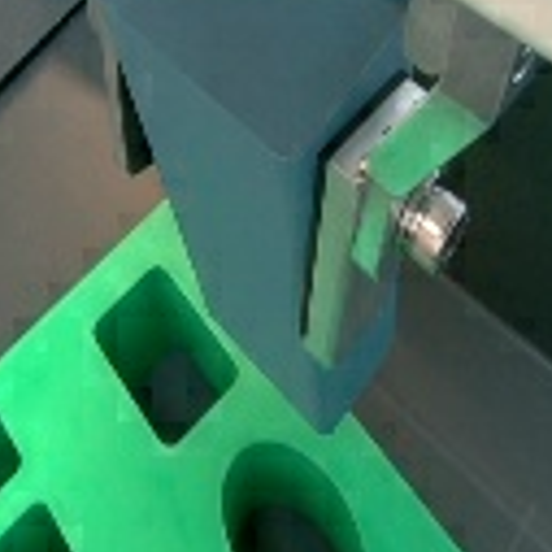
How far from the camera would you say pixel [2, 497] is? 0.232 m.
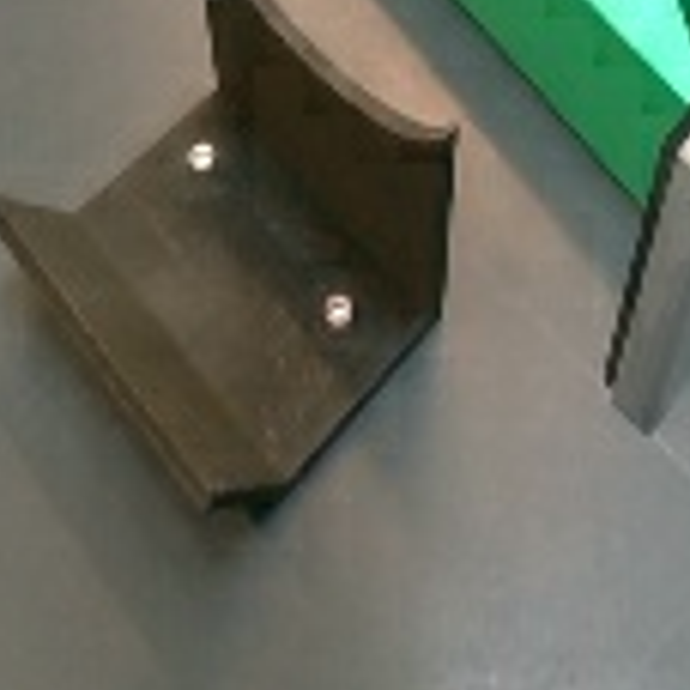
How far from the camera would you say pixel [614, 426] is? 0.323 m.
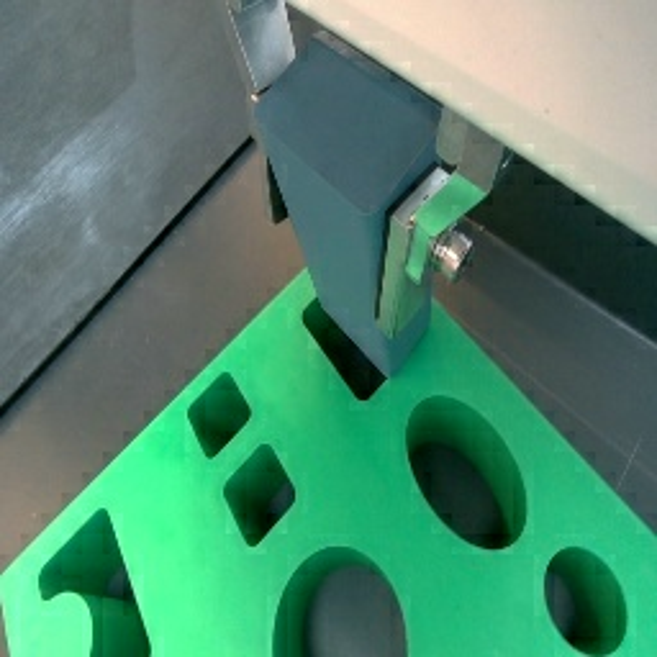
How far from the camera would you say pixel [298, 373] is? 0.202 m.
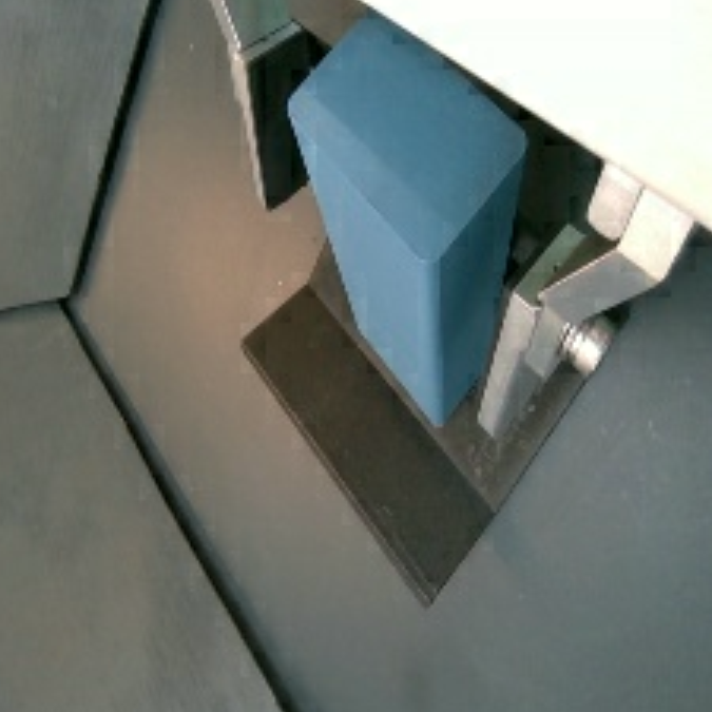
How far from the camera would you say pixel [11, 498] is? 0.313 m.
